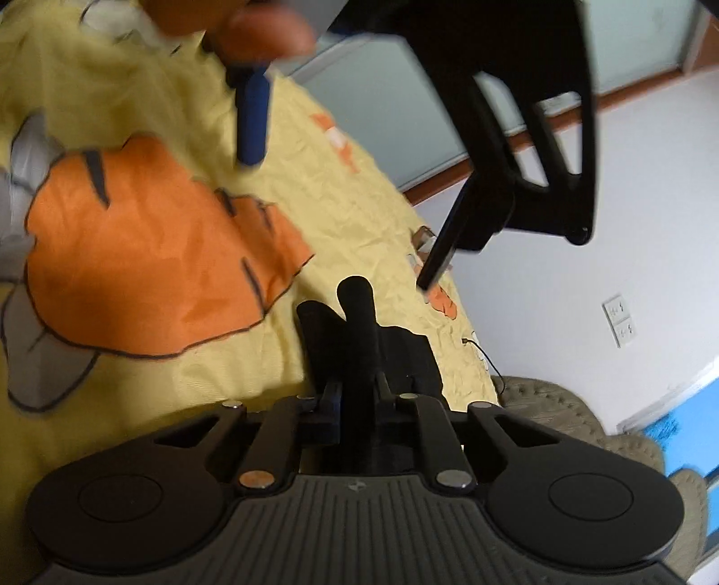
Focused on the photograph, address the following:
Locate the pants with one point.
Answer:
(357, 324)

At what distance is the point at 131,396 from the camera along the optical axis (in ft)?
0.248

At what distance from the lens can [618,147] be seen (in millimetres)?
929

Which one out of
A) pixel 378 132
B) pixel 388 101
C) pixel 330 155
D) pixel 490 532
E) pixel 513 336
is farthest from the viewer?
pixel 513 336

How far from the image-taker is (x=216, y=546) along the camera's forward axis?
0.122 ft

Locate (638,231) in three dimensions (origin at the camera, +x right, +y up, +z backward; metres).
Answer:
(1.033, 0.271, -0.899)

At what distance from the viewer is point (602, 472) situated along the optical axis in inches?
1.92

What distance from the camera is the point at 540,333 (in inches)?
41.24

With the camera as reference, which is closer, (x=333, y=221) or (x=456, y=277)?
(x=333, y=221)

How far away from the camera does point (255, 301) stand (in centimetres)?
13.8

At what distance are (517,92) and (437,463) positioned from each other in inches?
3.72

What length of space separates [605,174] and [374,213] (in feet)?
3.724

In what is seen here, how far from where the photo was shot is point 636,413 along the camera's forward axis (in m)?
0.861

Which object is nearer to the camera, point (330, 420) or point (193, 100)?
point (330, 420)

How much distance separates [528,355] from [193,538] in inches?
47.21

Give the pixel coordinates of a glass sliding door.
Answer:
[404,126]

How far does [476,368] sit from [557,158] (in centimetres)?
62.8

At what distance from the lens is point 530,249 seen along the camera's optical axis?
3.551 ft

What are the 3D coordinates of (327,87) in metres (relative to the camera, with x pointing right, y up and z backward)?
(-0.082, 0.545, -0.708)
